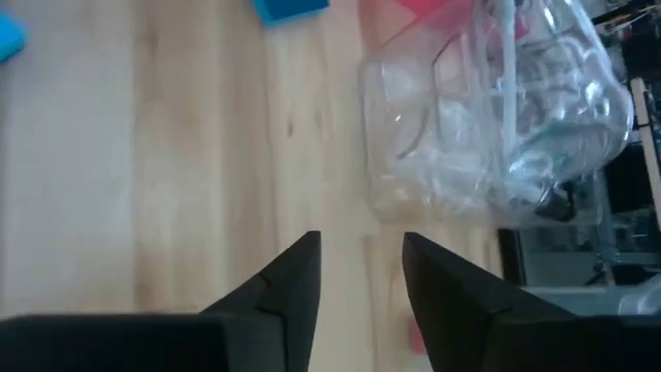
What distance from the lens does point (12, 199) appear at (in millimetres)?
145

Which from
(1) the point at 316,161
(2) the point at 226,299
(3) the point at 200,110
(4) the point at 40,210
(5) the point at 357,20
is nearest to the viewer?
(2) the point at 226,299

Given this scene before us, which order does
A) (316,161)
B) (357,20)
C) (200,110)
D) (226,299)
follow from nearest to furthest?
(226,299) < (200,110) < (316,161) < (357,20)

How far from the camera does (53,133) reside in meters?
0.158

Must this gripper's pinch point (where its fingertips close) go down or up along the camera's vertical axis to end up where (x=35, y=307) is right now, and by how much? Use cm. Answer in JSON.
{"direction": "down", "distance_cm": 3.3}

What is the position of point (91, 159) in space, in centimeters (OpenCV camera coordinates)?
(-11.9, -1.5, 16.5)

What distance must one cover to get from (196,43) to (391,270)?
22.3 cm

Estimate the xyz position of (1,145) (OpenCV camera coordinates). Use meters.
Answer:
(-0.145, -0.019, 0.146)

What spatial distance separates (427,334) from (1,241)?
0.174 meters

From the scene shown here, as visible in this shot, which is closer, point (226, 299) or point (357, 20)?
point (226, 299)

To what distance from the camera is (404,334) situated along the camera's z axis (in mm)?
280

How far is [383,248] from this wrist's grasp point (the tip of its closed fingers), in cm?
17.9

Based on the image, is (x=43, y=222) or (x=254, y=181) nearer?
(x=43, y=222)

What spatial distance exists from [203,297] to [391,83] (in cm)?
21.1

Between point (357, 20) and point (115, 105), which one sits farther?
point (357, 20)

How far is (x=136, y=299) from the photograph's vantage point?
0.167 m

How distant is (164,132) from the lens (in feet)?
0.620

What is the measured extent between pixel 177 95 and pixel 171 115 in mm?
13

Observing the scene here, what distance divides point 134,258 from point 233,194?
2.51 inches

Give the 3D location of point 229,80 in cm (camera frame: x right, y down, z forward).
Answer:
(-6.6, -7.1, 21.7)

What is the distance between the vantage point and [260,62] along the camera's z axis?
0.233m

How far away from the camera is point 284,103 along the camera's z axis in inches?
9.51

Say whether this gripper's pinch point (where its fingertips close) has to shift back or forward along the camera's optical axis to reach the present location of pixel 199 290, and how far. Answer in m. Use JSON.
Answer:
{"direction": "forward", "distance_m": 0.076}

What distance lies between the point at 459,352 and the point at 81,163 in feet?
0.597

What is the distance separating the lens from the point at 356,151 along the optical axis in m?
0.278

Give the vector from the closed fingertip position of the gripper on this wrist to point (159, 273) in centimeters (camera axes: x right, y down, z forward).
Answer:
(-10.1, 2.6, 6.6)

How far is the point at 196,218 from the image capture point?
192 mm
